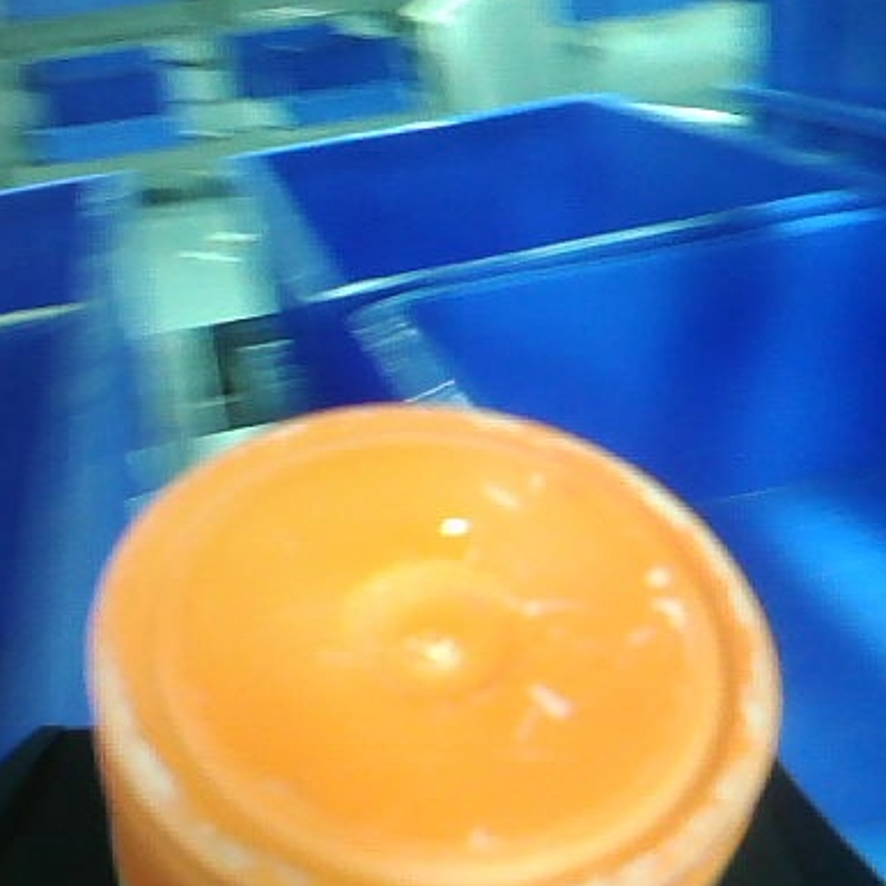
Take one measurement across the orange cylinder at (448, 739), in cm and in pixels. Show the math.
True size: about 5.0 cm
Opposite edges: (97, 739), (776, 739)
Size in the image = 776 - 97 = 679 px
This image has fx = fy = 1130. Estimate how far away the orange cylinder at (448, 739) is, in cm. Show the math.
Distance = focal length * true size / size in the image = 1130 * 5.0 / 679 = 8.3 cm
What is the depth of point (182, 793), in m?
0.078
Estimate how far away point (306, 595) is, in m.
0.091
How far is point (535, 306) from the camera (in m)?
0.605
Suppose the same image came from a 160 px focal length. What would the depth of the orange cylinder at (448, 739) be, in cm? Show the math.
Distance = focal length * true size / size in the image = 160 * 5.0 / 679 = 1.2 cm
